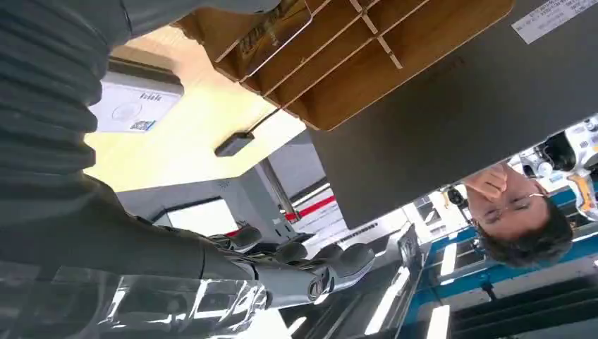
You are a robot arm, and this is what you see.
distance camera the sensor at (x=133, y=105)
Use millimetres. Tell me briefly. Relative to the camera, the sensor at (x=133, y=105) sits at a depth of 311 mm.
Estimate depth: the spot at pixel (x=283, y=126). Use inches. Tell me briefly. The distance from the camera to the spot at pixel (x=283, y=126) is 26.5 in.
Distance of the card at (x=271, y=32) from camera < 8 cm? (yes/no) No.
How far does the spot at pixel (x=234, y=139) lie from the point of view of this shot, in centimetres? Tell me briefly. Along the camera's viewing axis, the spot at pixel (x=234, y=139) is 58.0 cm out.
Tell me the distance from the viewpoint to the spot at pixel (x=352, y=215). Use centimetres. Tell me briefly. The estimated depth of the spot at pixel (x=352, y=215) from the camera is 39.1 cm.
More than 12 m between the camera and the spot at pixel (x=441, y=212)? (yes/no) No.
